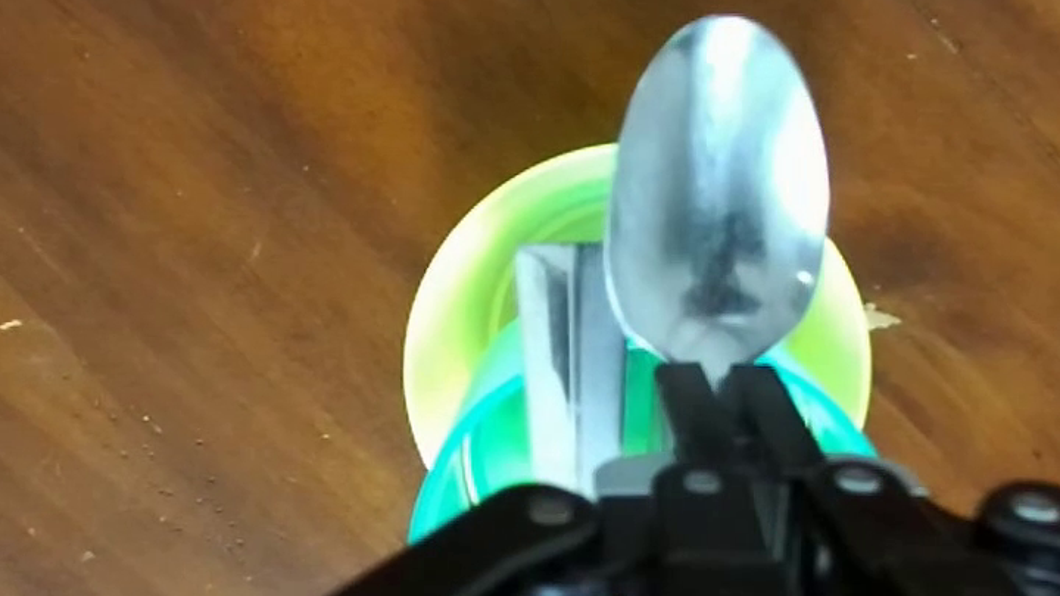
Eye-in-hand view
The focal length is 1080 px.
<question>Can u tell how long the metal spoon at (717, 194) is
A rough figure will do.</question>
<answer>approx. 52 millimetres</answer>
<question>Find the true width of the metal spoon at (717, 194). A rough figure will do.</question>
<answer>approx. 33 millimetres</answer>
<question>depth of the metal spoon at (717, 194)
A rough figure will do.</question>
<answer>approx. 162 millimetres</answer>
